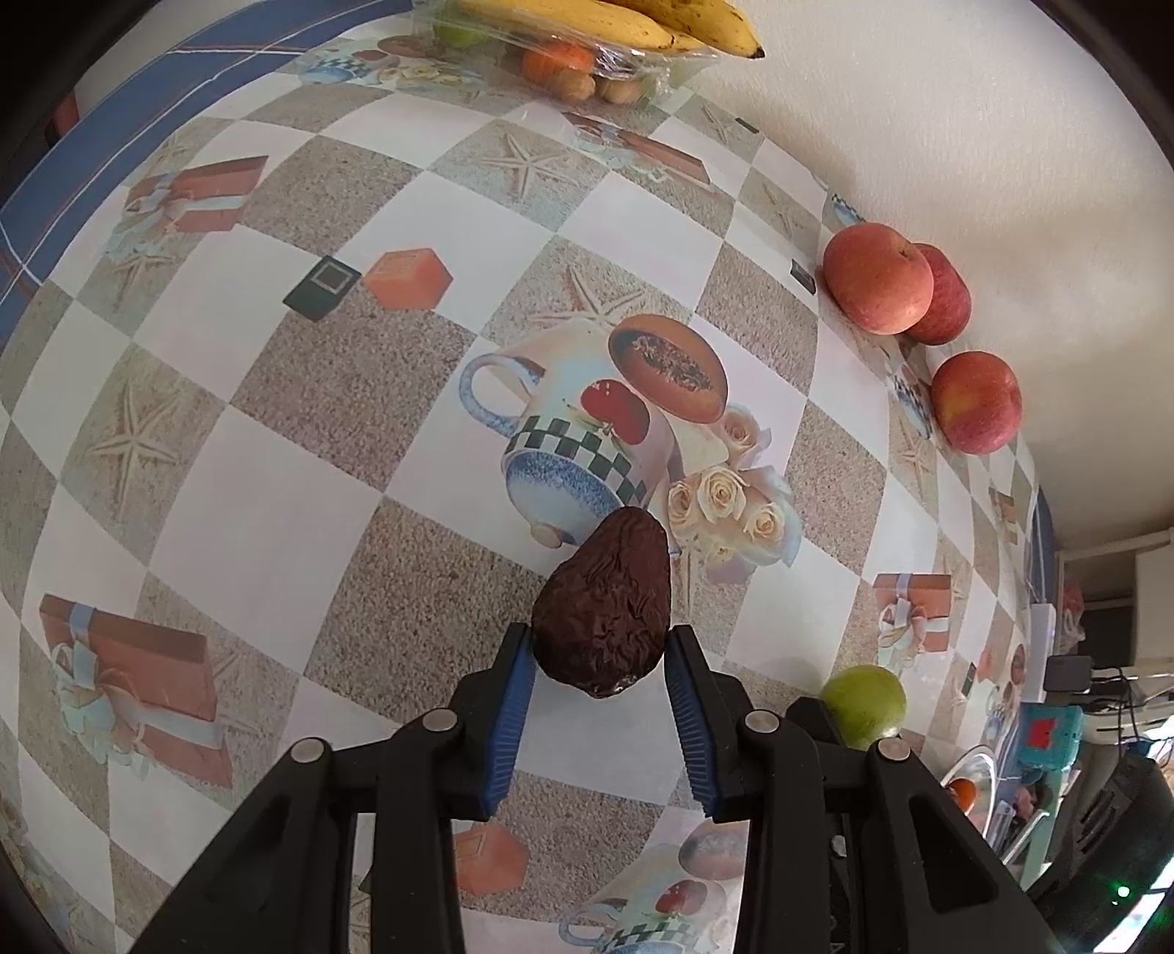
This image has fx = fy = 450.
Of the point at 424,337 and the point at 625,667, the point at 424,337 is lower.
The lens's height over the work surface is 0.133 metres.
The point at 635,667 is 0.029 metres above the work surface.
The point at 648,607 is 0.029 metres above the work surface.
